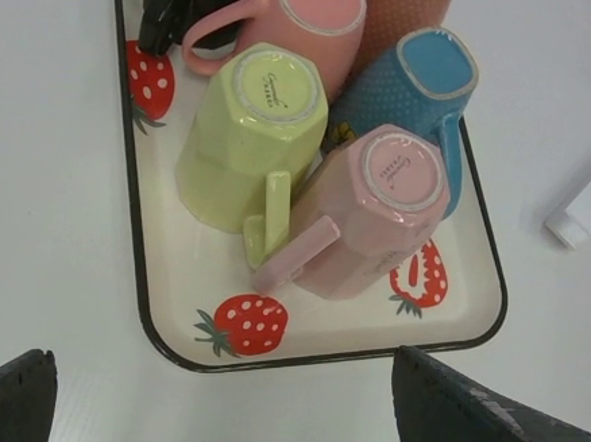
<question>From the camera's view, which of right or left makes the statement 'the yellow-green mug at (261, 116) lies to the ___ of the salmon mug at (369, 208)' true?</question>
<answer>left</answer>
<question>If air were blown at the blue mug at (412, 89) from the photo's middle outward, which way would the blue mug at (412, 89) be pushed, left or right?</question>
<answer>right</answer>
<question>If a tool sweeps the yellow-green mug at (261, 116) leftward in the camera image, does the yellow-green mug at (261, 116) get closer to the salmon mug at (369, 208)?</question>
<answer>no</answer>
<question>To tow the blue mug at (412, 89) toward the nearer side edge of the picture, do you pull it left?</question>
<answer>no</answer>
